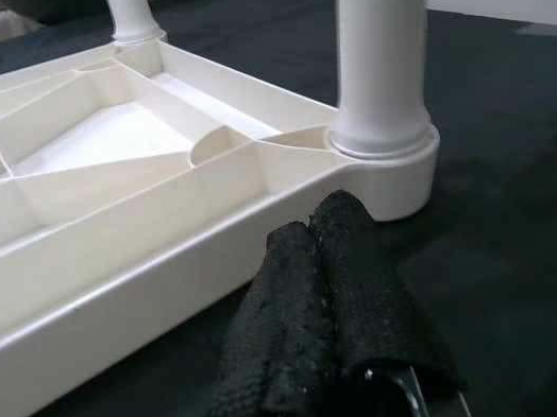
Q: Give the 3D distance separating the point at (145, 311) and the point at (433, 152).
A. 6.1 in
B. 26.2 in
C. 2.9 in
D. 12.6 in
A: A.
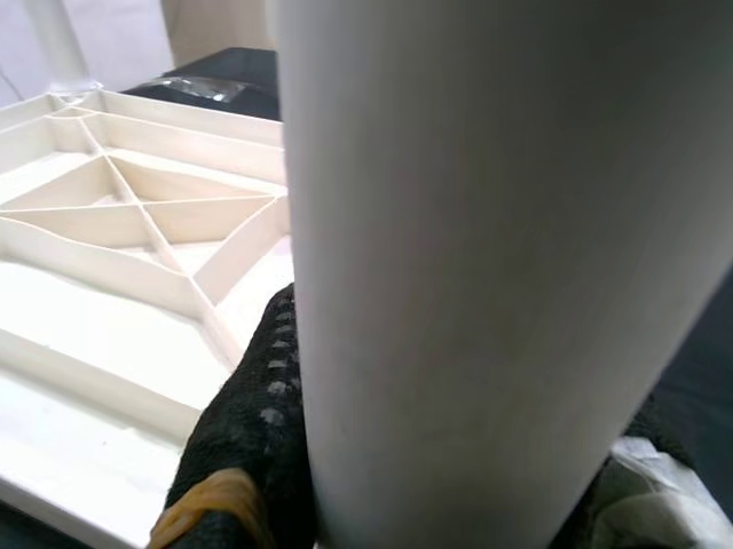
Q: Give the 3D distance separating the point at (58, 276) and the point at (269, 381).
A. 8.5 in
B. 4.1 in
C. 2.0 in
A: A.
